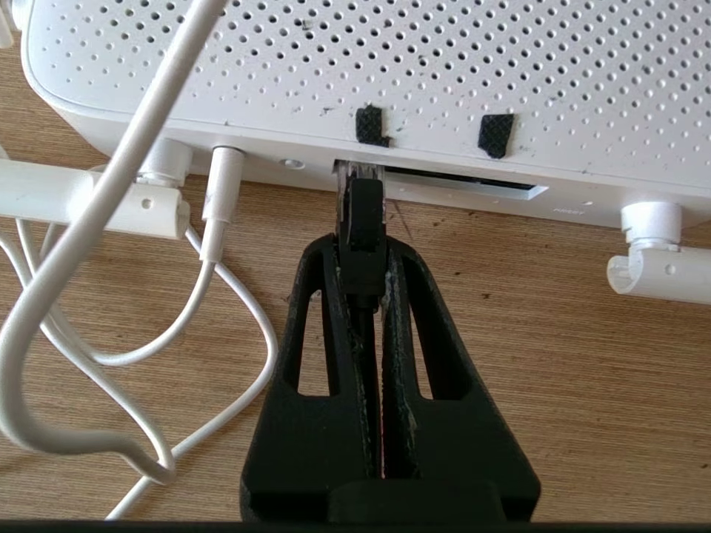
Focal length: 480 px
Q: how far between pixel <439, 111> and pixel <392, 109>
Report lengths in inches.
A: 0.5 in.
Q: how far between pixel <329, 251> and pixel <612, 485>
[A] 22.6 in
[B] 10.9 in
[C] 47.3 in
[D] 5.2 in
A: [D]
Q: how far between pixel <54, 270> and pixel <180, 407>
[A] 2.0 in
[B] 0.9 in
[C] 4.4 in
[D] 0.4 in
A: [C]
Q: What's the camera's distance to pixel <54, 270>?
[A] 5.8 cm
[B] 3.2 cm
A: [A]
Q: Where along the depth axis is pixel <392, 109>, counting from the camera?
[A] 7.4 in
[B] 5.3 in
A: [B]
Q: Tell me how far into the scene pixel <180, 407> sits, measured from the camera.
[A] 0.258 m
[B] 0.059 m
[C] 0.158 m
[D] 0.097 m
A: [C]
